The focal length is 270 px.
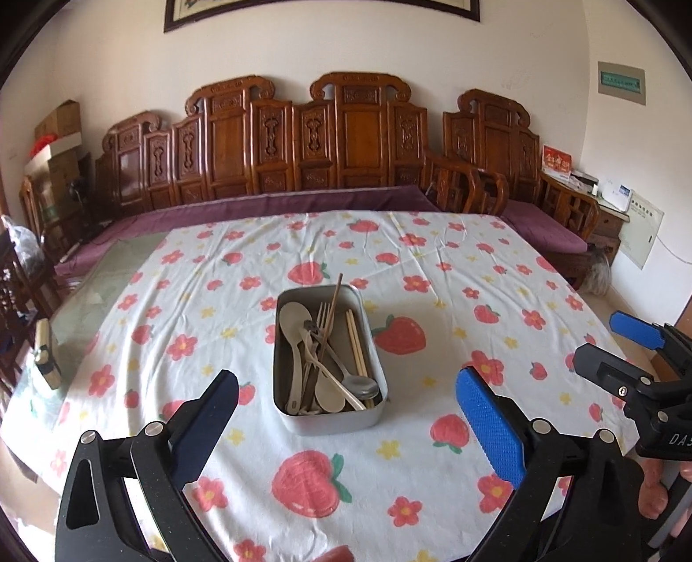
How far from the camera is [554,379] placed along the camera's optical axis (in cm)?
31.1

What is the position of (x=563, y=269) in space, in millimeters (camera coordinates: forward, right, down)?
(1000, 1052, -72)

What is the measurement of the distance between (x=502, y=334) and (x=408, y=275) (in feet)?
0.708

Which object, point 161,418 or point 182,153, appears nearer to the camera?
point 161,418

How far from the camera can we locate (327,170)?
1.313 meters

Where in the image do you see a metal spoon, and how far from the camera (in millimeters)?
(359,383), 311 millimeters

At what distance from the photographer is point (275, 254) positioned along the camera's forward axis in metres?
0.592

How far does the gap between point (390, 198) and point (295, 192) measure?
47.0 centimetres

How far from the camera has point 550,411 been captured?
268 mm

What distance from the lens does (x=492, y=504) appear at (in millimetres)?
185

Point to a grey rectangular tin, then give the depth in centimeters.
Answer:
(330, 423), 25.3 centimeters

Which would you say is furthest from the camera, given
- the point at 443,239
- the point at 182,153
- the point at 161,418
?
the point at 182,153

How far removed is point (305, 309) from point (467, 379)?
333mm

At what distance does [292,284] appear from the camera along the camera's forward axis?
506 mm

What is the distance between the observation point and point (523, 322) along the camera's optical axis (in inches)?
16.35

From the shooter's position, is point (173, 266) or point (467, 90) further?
point (467, 90)

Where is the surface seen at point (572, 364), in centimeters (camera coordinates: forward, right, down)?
(32.8, 39.0, 13.8)

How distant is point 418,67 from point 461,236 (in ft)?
3.735

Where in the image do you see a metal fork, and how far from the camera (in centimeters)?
(322,313), 41.6 centimeters

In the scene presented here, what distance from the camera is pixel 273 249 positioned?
2.009ft

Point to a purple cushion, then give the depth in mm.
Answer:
(304, 202), 1181 mm
